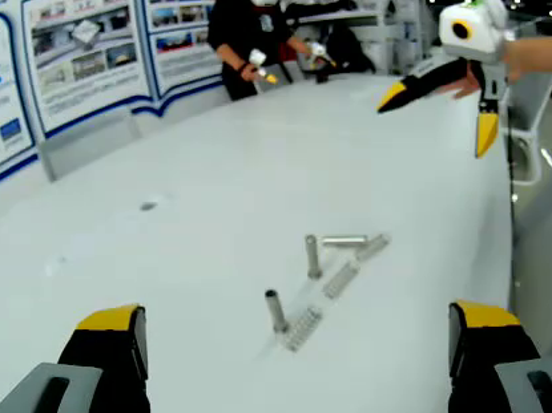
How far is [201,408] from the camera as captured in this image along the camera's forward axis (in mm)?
200

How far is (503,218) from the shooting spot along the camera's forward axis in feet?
1.072

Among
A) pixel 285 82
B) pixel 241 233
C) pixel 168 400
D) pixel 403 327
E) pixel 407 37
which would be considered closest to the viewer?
pixel 168 400

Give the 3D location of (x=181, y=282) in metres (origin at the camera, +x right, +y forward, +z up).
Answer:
(-0.122, 0.344, -0.100)

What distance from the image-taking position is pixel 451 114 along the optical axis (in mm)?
757

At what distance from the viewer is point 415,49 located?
8.627 feet

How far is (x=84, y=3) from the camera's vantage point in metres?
1.283

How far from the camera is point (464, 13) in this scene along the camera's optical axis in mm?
199

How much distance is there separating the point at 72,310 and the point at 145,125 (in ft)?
6.846

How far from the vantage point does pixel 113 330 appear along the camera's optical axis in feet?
0.264

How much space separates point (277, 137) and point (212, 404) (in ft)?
2.222

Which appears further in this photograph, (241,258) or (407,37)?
(407,37)

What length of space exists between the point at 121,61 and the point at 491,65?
2.280 meters

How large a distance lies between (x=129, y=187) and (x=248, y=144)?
335 mm

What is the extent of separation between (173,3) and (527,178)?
106.62 inches

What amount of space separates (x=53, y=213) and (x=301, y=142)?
689 millimetres

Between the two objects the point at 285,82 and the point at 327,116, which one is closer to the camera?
the point at 327,116

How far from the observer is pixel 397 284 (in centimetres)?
28.9

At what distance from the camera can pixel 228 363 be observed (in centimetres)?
24.2

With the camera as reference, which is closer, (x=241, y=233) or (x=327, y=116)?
(x=241, y=233)

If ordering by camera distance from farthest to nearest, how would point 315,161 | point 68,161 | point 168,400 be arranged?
point 68,161
point 315,161
point 168,400

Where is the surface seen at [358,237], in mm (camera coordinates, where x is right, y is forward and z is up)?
(107, 359, -41)

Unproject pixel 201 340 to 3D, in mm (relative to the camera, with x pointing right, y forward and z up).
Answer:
(-79, 267, -143)
